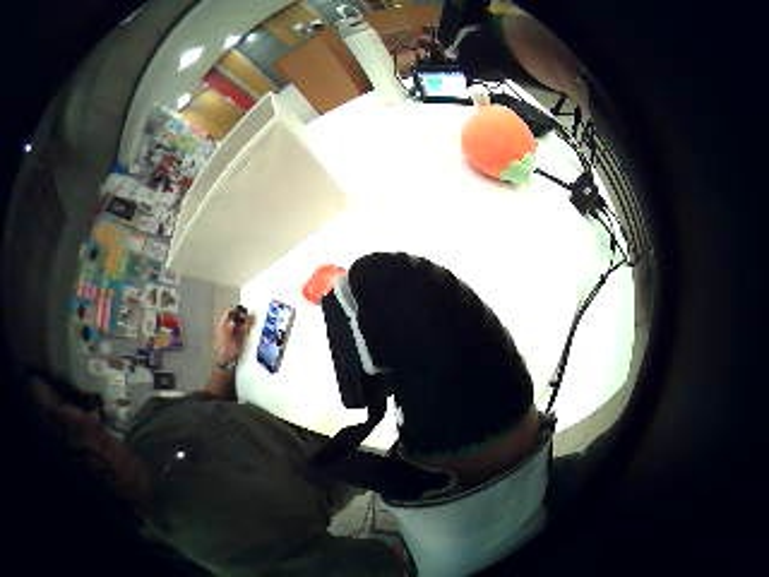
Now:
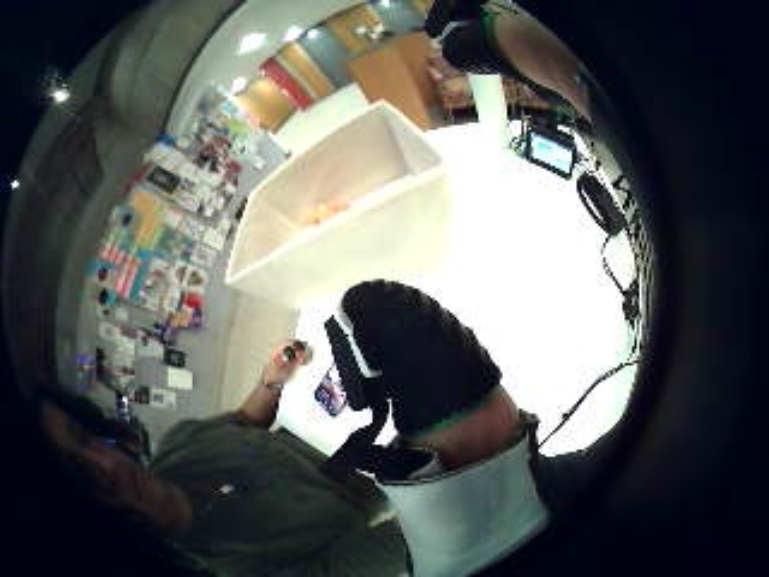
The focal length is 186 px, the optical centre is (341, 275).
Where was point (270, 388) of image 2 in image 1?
[227, 368]
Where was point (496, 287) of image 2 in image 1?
[389, 214]
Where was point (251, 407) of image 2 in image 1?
[213, 387]
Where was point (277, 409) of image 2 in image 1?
[234, 386]
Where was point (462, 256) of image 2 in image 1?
[357, 198]
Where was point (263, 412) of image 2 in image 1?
[224, 390]
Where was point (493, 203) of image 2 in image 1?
[386, 147]
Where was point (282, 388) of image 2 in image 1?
[236, 365]
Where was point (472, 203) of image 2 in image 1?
[366, 153]
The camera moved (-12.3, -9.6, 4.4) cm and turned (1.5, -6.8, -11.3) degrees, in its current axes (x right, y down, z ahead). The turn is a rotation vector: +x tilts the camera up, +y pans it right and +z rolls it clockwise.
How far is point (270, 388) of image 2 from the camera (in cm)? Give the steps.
Same point in image 1: (227, 368)
Lens distortion: too large to triangulate
Depth ≈ 40.8 cm
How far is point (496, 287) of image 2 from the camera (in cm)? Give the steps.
Same point in image 1: (389, 214)
Lens distortion: too large to triangulate
Depth ≈ 25.7 cm
